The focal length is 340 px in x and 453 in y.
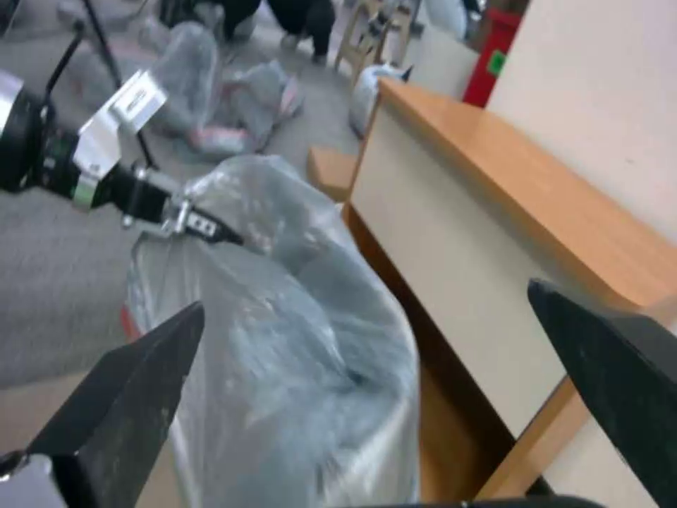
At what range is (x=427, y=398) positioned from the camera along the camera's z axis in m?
0.673

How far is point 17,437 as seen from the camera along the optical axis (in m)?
0.471
